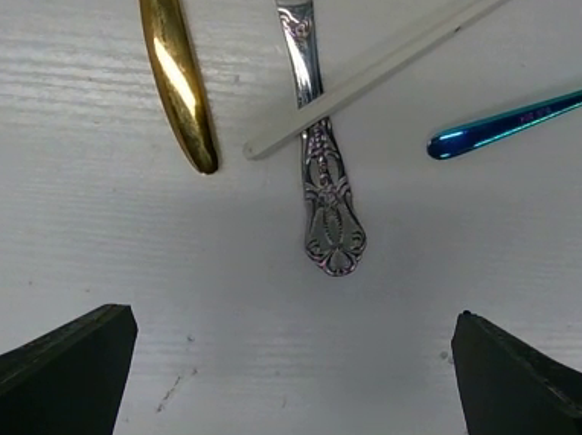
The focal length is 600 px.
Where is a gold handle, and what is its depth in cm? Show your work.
Position in the image: (180, 82)
Endpoints: (144, 33), (184, 21)
Size in pixels = √((184 − 144)² + (33 − 21)²) = 42 px
Physical size ≈ 1.6 cm
Depth = focal length × physical size ÷ size in pixels = 600 × 1.6 ÷ 42 = 22.9 cm
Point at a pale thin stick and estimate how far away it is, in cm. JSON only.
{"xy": [393, 53], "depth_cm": 24.3}
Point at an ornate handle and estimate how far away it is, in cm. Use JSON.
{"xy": [335, 239], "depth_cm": 25.7}
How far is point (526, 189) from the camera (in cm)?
26.1
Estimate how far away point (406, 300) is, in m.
0.269
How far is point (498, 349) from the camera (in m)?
0.114
